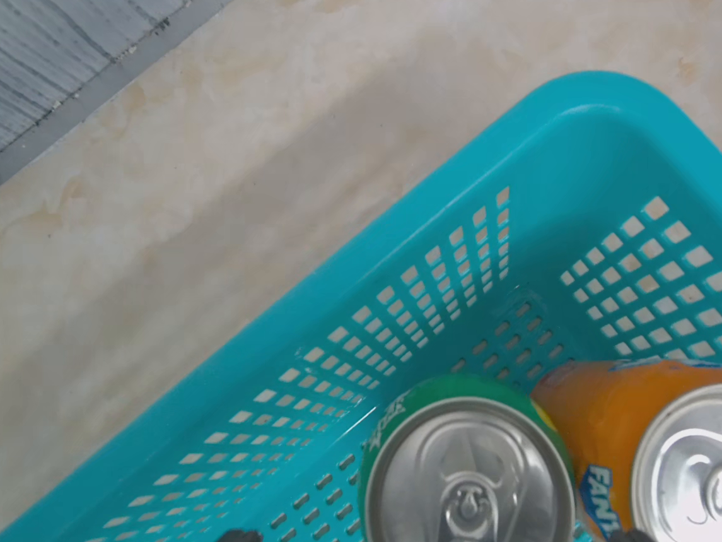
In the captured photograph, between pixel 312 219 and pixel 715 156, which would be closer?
pixel 715 156

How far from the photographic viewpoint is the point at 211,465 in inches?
6.31

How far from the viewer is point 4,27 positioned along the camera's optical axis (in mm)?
257

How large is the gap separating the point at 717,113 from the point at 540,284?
0.139 m

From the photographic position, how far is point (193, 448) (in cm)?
14.3

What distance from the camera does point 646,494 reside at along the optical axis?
92mm

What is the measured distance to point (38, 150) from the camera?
290 millimetres

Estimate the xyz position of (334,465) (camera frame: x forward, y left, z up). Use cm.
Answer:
(21.7, 1.2, -9.5)

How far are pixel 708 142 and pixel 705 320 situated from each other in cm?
7.0

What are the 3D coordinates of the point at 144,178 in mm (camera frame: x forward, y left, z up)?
(268, 122, 48)

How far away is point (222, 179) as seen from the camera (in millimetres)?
260

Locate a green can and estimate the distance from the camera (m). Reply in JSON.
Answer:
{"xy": [470, 511], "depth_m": 0.099}

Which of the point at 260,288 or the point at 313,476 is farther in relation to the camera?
the point at 260,288

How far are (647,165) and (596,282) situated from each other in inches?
3.08

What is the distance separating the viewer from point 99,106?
0.940 feet

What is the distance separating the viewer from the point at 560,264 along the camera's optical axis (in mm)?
188

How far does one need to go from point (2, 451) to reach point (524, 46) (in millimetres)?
359

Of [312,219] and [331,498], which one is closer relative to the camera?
[331,498]
